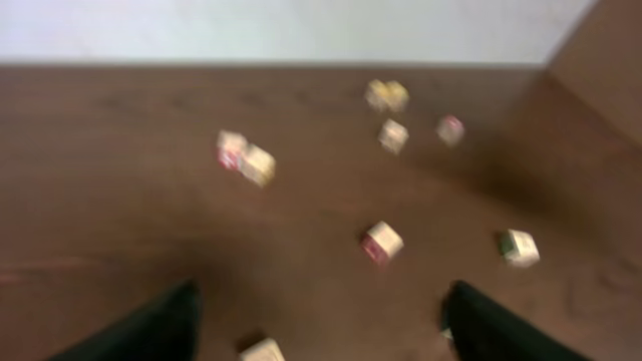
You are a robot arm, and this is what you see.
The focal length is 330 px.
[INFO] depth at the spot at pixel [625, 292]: 0.46 m
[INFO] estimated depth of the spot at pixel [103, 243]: 0.34 m
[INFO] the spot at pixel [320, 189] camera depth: 0.45 m
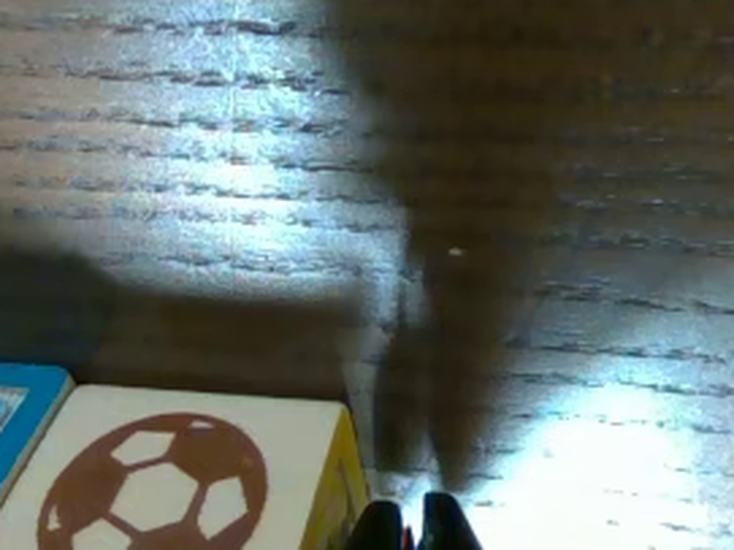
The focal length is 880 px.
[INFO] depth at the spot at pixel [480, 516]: 0.10 m
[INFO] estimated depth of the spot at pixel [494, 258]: 0.08 m
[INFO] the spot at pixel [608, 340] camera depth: 0.08 m
